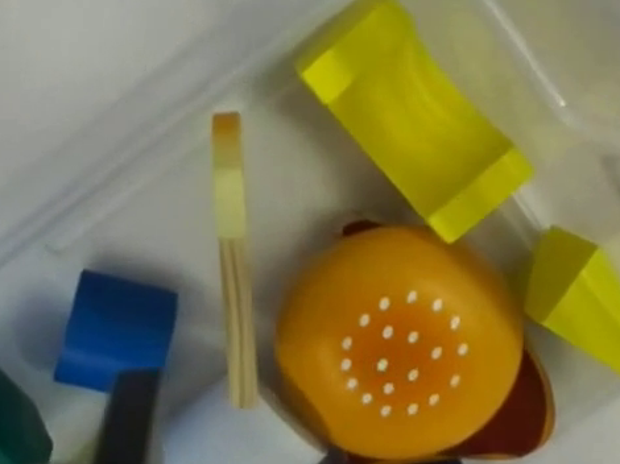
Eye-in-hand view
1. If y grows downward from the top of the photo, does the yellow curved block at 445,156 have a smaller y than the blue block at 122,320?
Yes
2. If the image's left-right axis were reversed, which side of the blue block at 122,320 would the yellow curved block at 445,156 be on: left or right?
Left
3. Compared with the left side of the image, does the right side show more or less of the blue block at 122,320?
Less
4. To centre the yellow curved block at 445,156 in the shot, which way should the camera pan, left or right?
Right
